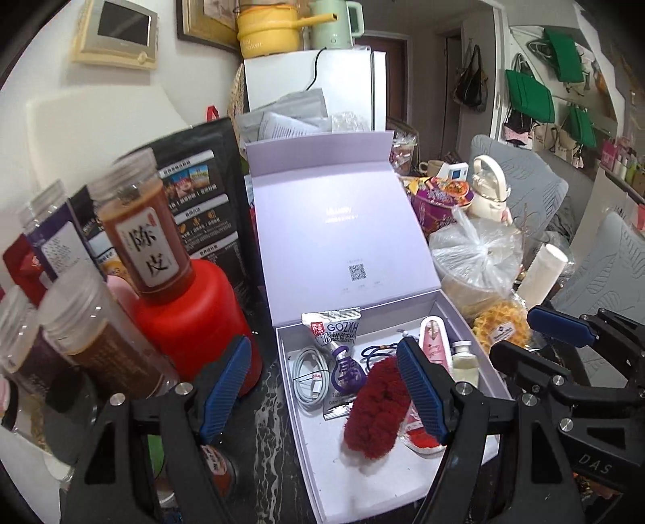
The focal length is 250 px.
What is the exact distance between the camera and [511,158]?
550 millimetres

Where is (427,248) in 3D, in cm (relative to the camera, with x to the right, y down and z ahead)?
(14.9, -3.4, 32.1)

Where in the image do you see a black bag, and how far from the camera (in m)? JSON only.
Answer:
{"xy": [201, 193], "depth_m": 0.239}

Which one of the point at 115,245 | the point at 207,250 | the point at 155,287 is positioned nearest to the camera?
the point at 115,245

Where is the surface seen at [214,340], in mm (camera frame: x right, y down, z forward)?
(-93, 59, 196)

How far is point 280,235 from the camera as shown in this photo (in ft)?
1.019

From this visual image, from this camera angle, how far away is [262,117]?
42.3 centimetres

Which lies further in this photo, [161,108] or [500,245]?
[161,108]

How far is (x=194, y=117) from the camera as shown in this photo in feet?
1.647

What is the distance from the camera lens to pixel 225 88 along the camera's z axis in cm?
66.3

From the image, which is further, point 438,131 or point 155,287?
point 438,131

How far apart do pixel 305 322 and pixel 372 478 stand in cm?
19.3

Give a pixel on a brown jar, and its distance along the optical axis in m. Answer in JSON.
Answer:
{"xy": [141, 238], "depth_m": 0.140}

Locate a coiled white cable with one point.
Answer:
[308,375]

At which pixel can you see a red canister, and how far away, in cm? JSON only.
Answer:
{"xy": [189, 318], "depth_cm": 17.6}

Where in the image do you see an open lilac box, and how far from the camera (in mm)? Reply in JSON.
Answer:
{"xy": [343, 225], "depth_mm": 321}

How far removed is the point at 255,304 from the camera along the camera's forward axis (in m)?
0.363

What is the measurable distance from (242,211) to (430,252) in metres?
0.255

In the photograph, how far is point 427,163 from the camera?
26.57 inches

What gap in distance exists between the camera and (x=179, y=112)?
427mm

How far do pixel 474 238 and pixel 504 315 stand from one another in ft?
0.394

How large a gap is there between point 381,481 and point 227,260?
307mm
